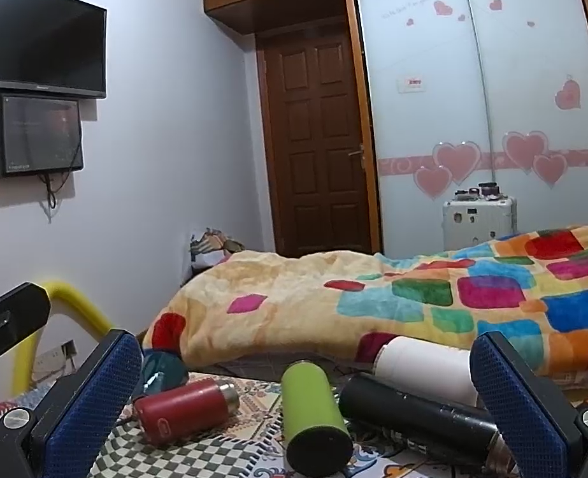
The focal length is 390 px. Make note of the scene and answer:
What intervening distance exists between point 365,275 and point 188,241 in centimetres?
135.8

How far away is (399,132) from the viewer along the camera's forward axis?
2.208 meters

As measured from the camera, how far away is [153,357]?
0.524 metres

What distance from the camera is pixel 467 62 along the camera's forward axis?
197.0 cm

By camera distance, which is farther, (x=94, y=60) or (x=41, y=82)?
(x=94, y=60)

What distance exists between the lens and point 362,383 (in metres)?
0.417

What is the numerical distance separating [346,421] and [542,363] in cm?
45.4

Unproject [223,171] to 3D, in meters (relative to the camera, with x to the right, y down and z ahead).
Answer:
(-0.488, -0.465, 2.688)

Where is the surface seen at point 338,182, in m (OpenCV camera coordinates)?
(0.339, -0.429, 2.978)

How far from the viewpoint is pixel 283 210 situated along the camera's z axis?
318.7cm

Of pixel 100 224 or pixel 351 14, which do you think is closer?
pixel 100 224

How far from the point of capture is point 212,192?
2535 mm

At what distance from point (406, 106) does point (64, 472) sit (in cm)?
236.2

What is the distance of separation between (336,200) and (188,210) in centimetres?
120.9

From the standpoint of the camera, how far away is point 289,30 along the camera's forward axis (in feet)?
9.461

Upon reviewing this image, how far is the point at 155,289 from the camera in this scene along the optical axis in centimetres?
194.6

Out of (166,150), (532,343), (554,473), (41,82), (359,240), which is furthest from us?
(359,240)

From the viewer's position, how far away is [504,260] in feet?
3.299

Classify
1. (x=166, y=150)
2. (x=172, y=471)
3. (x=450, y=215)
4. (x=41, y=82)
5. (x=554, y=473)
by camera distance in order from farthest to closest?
(x=166, y=150) → (x=450, y=215) → (x=41, y=82) → (x=172, y=471) → (x=554, y=473)

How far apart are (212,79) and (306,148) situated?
0.913 metres

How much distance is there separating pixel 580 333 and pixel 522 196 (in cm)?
160.9

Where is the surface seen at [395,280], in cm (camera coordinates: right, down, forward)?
(25.0, 10.2, 94.5)

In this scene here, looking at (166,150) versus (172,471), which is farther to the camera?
(166,150)
